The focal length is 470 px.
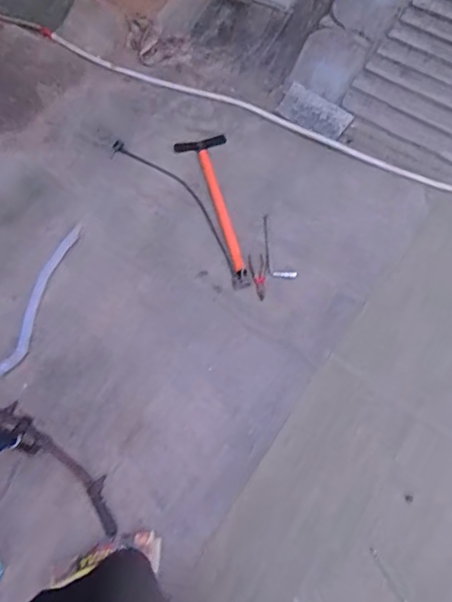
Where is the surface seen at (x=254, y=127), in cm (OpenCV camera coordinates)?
(10.6, -64.3, 174.3)

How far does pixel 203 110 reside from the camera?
69.82 inches

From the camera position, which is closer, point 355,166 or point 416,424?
point 416,424

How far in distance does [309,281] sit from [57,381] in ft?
2.716

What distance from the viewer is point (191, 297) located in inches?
57.38

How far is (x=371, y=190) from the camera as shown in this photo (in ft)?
5.324

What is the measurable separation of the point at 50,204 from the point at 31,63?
1.910 ft

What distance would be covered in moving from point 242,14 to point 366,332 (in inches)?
53.90

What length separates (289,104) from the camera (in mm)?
1802

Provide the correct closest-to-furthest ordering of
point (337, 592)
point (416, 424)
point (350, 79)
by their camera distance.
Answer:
point (337, 592) → point (416, 424) → point (350, 79)

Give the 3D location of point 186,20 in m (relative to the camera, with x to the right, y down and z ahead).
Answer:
(-0.157, -1.125, 1.875)

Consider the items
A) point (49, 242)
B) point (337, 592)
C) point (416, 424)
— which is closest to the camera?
point (337, 592)

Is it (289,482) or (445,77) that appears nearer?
(289,482)

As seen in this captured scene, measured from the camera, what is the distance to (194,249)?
1544 mm

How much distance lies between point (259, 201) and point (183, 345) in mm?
589

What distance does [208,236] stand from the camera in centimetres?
156.5

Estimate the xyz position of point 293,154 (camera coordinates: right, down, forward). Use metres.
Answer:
(0.241, -0.523, 1.685)

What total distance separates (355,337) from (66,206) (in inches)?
42.01

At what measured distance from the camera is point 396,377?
4.499 ft

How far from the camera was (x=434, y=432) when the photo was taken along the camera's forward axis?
4.300ft

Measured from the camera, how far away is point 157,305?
1.464 meters

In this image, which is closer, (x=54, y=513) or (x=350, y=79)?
(x=54, y=513)

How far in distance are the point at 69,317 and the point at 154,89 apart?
964mm
